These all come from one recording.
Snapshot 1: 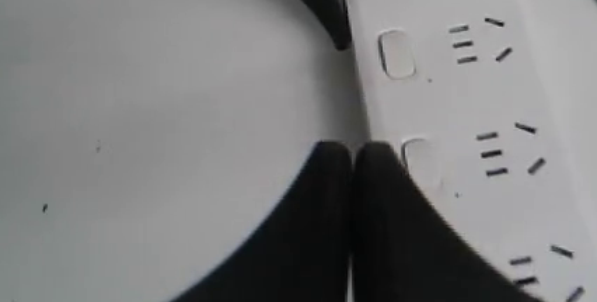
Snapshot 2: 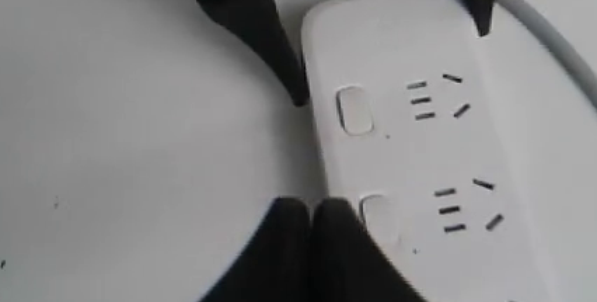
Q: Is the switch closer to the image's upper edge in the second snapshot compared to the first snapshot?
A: no
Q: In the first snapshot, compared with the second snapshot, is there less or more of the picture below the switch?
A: more
